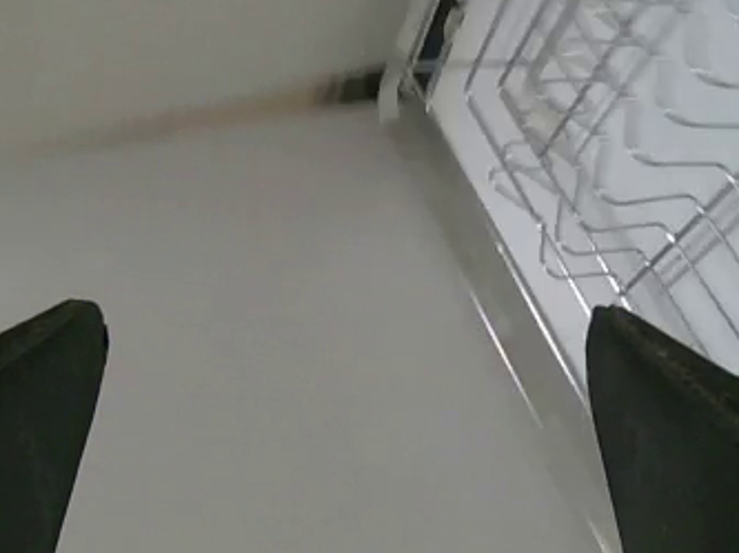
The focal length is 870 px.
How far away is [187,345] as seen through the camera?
25.18 inches

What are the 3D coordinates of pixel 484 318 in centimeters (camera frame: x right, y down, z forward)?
(9.4, 3.4, 71.4)

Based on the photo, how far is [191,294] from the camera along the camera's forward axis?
659mm

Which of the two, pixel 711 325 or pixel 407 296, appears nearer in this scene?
pixel 711 325

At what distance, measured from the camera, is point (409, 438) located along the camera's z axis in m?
0.652

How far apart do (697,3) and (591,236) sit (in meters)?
0.184

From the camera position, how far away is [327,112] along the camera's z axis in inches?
30.36

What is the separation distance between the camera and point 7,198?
25.80 inches

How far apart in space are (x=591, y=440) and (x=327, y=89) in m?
0.374

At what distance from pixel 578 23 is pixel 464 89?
0.154 meters

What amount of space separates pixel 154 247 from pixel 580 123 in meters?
0.329

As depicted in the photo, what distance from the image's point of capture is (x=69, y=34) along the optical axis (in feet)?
1.943

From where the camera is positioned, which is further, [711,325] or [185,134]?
[185,134]

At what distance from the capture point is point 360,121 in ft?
2.546

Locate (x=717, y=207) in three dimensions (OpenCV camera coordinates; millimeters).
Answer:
(196, -39, 486)

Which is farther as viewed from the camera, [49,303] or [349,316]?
[349,316]

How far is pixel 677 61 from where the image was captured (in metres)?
0.483
